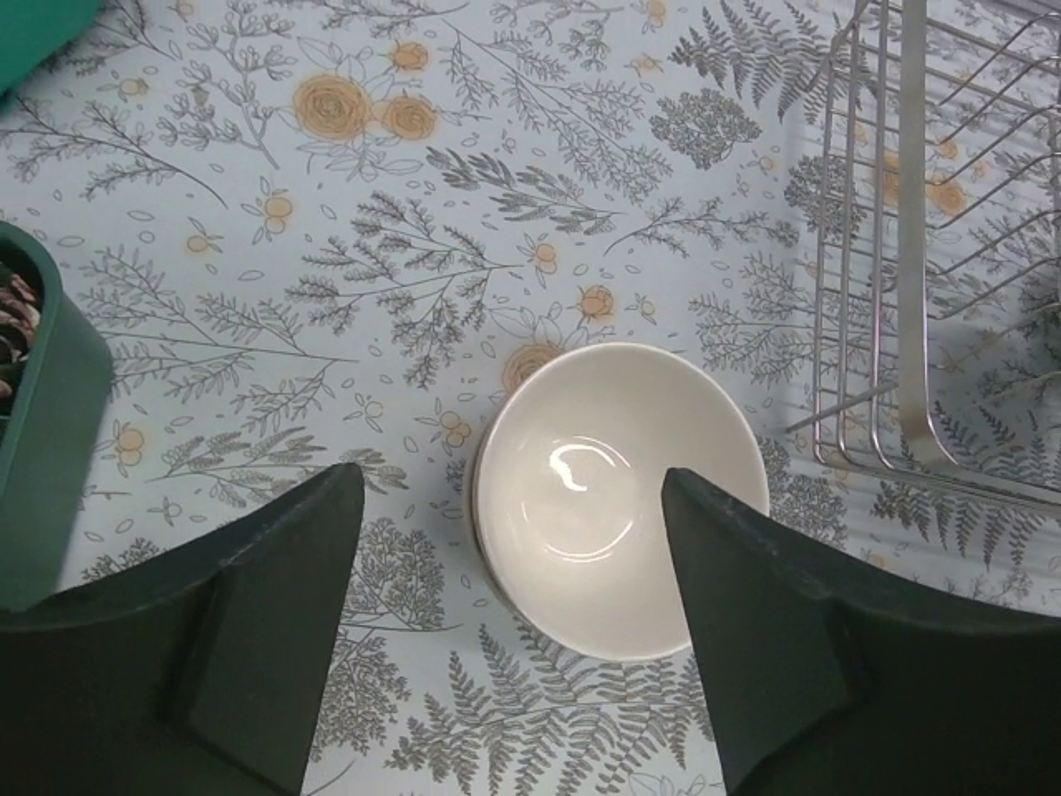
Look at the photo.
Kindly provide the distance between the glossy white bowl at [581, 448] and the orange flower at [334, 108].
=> Approximately 22.1 centimetres
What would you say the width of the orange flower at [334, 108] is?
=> Approximately 3.9 centimetres
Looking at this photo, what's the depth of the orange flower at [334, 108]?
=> Approximately 34.2 centimetres
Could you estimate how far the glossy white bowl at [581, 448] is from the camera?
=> Approximately 32.0 centimetres
